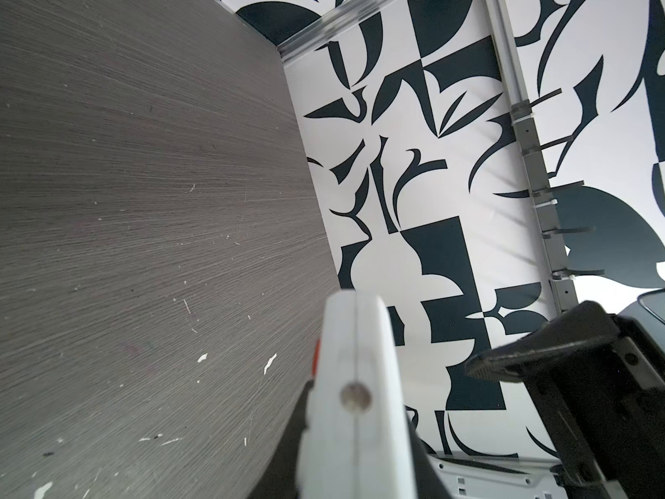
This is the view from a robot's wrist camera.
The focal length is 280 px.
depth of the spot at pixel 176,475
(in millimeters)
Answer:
280 millimeters
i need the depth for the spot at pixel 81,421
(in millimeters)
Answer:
229 millimeters
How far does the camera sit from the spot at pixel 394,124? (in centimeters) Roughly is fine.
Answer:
62 centimeters
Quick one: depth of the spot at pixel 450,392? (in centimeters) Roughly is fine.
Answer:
67 centimeters
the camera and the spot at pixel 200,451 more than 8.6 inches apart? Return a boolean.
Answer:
true
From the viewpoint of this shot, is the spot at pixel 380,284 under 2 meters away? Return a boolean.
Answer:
true
